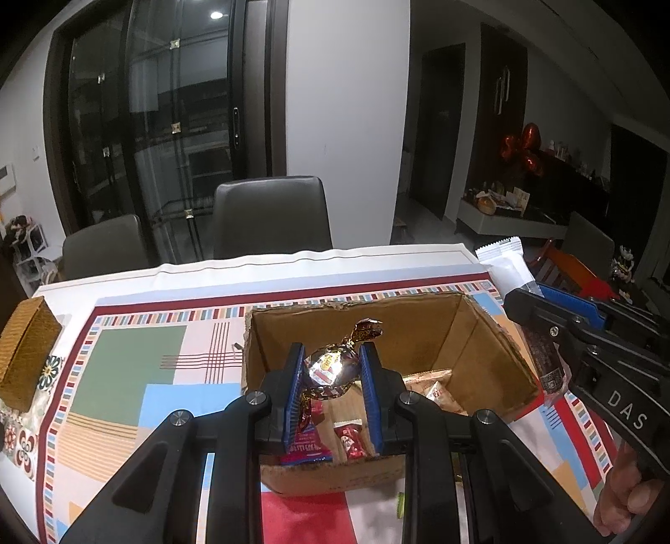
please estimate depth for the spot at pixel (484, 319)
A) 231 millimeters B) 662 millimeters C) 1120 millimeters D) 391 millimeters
A)
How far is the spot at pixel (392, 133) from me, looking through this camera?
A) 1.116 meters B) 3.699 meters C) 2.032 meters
A)
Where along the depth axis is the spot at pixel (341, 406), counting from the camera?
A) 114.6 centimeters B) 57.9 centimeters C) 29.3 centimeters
C)
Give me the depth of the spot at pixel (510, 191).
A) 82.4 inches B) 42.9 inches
A)
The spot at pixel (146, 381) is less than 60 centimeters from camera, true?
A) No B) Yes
B)
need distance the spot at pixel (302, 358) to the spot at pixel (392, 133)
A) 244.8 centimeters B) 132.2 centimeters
B)
